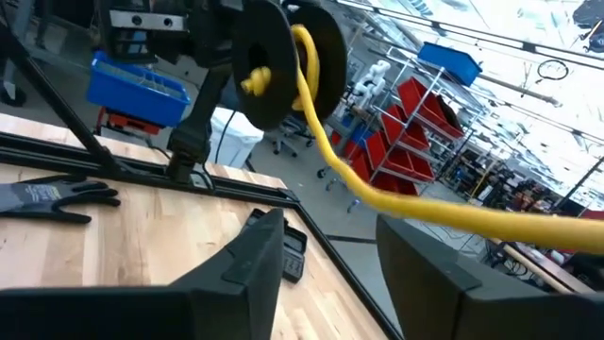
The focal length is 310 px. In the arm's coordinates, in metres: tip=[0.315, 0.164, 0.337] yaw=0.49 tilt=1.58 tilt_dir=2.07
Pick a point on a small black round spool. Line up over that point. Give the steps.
Small black round spool: at (262, 39)
Going straight down, the gripper lands: below the picture
Error right in the picture ≈ -0.057 m
Error up in the picture ≈ 0.084 m
Picture right, in the arm's axes = (cos(yaw), sin(yaw)) = (cos(0.49), sin(0.49)) = (0.882, 0.471)
Picture up, in the arm's axes = (-sin(yaw), cos(yaw)) = (-0.471, 0.882)
Move = error right · picture right + error up · picture up = -0.057 · (0.882, 0.471) + 0.084 · (-0.471, 0.882) = (-0.090, 0.047) m
Target = tip + move = (0.315, 0.164) + (-0.090, 0.047) = (0.225, 0.211) m
Distance to move = √((-0.090)² + 0.047²) = 0.102 m
Lined up before the move (within 0.02 m)? 0.102 ≥ 0.02, so no
